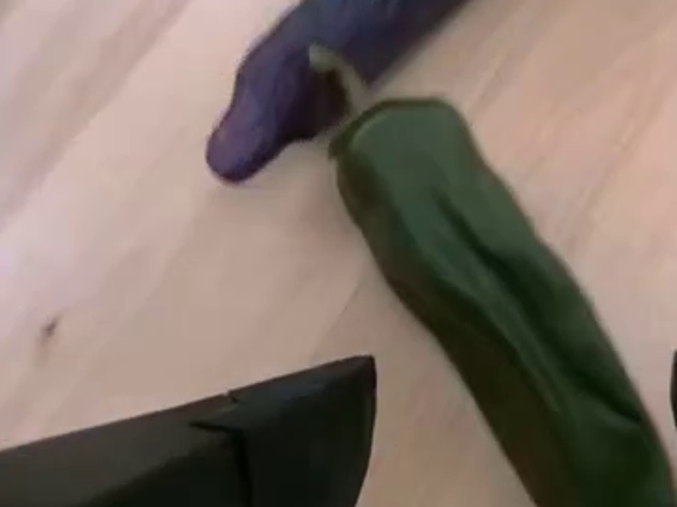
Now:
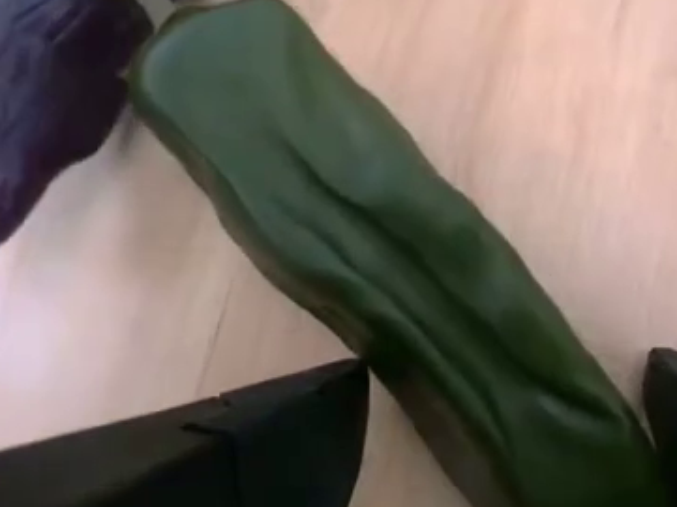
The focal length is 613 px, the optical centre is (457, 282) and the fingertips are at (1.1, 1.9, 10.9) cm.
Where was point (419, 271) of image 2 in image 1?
[528, 308]
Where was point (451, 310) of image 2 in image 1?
[540, 341]
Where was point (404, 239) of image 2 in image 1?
[526, 283]
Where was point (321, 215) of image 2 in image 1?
[463, 253]
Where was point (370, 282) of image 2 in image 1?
[491, 308]
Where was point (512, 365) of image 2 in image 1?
[581, 379]
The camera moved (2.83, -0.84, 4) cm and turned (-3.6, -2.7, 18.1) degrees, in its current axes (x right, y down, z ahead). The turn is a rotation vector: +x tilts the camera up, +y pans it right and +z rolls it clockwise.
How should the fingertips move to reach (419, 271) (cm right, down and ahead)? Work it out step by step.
Match in image 1: (528, 308)
Lens distortion: small
With the camera's turn undone = (528, 308) rotated by (3.6, 2.7, -18.1) degrees = (556, 242)
Parallax in x = 556 − 419 = 137 px
Pixels from centre = 556 − 457 = 99 px
Depth = (focal length × move right − pixels from centre × move ahead) / parallax = (613 × 2.83 − 99 × 4) / 137 = (1734.79 − 396) / 137 = 1338.79 / 137 = 9.8 cm
Right of the camera = (x − centre x) × depth / focal length = (419 − 457) × 9.8 / 613 = -0.6 cm
Down from the camera = (y − centre y) × depth / focal length = (271 − 282) × 9.8 / 613 = -0.2 cm
Offset = (right, down, depth) − fingertips = (-0.6, -0.2, 9.8) − (1.1, 1.9, 10.9) = (-1.7, -2.1, -1.1) cm
If I closed now, would that point be between the fingertips? no
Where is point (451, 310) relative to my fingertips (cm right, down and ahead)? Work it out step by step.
Match in image 1: (540, 341)
Lens distortion: small
With the camera's turn undone = (540, 341) rotated by (3.6, 2.7, -18.1) degrees = (577, 270)
Parallax in x = 577 − 451 = 126 px
Pixels from centre = 577 − 457 = 120 px
Depth = (focal length × move right − pixels from centre × move ahead) / parallax = (613 × 2.83 − 120 × 4) / 126 = (1734.79 − 480) / 126 = 1254.79 / 126 = 10.0 cm
Right of the camera = (x − centre x) × depth / focal length = (451 − 457) × 10.0 / 613 = -0.1 cm
Down from the camera = (y − centre y) × depth / focal length = (310 − 282) × 10.0 / 613 = 0.5 cm
Offset = (right, down, depth) − fingertips = (-0.1, 0.5, 10.0) − (1.1, 1.9, 10.9) = (-1.2, -1.4, -0.9) cm
If I closed now, would that point be between the fingertips? maybe
